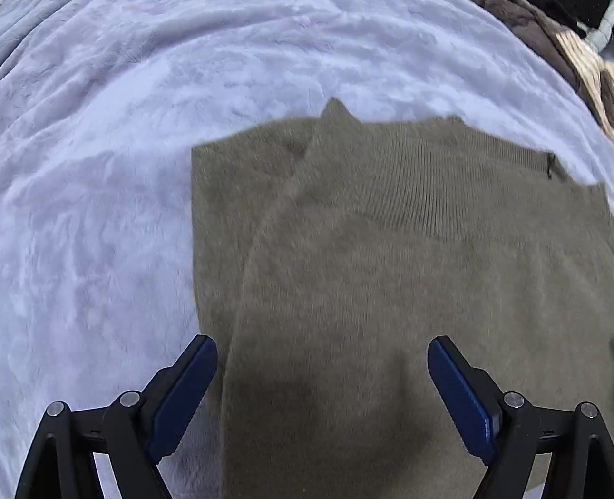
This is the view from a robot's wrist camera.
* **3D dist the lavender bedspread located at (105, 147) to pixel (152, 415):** 22cm
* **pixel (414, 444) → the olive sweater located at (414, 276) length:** 10cm
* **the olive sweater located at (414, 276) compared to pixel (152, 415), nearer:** pixel (152, 415)
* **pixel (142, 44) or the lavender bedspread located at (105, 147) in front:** the lavender bedspread located at (105, 147)
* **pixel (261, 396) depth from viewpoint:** 14cm
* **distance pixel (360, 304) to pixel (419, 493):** 13cm
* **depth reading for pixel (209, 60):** 23cm
